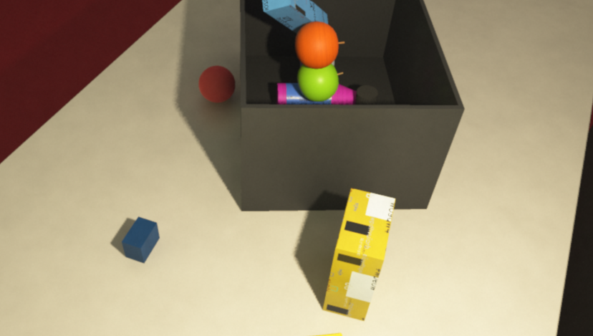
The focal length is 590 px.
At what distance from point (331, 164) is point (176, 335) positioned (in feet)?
1.05

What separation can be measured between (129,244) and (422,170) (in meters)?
0.44

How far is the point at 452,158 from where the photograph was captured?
1032 millimetres

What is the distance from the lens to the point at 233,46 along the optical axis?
1.21m

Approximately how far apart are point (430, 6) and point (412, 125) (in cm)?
65.0

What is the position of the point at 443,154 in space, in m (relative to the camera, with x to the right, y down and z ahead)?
(0.215, -0.020, 0.855)

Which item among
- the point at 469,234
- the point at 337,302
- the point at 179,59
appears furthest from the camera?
the point at 179,59

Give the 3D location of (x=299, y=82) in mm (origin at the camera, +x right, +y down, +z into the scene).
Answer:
(5, -145, 995)

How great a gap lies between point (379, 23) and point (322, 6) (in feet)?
0.40

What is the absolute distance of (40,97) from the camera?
7.925 feet

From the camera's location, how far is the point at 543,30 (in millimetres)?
1320

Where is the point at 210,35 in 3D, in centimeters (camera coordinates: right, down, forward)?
(-17.9, -27.7, 122.4)

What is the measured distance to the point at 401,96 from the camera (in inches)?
42.23

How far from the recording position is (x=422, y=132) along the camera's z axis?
2.683ft

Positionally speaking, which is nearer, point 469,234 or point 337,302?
point 337,302

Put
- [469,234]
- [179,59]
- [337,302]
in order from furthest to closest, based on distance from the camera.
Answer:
1. [179,59]
2. [469,234]
3. [337,302]

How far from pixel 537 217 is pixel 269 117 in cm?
48.8

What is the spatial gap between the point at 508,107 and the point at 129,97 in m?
0.72

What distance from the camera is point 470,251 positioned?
2.958 feet

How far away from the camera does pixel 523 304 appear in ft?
2.77

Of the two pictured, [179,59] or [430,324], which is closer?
[430,324]

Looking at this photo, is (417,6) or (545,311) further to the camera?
(417,6)

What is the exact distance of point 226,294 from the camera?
2.705ft
